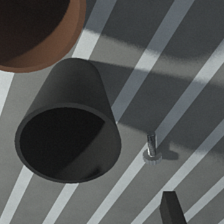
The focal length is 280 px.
Q1. Which is farther away in this picture, the cup at pixel column 68, row 130 or the bolt at pixel column 152, row 152?
A1. bolt

Q2. Say which is nearer to the lens: the spot at pixel column 184, row 125 or the spot at pixel column 127, row 28.
A2. spot at pixel column 127, row 28

Q3. Depth reading at the spot at pixel column 145, row 50? Measure in millimeters. Number only.
A3. 227

